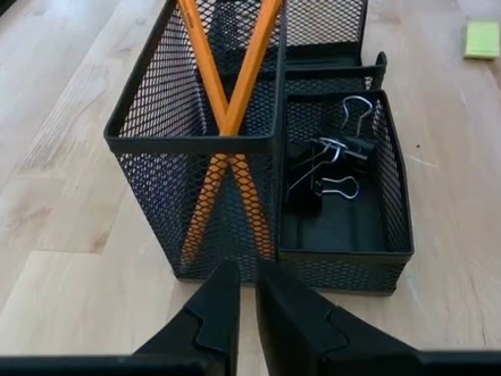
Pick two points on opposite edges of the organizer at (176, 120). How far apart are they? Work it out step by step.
Actual size ≈ 5.4 cm
Edge pixels: (104, 135), (277, 145)
Size in pixels = sqrt((277 - 104)^2 + (145 - 135)^2) = 173 px
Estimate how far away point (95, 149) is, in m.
0.267
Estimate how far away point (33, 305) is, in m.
0.199
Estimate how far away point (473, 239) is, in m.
0.178
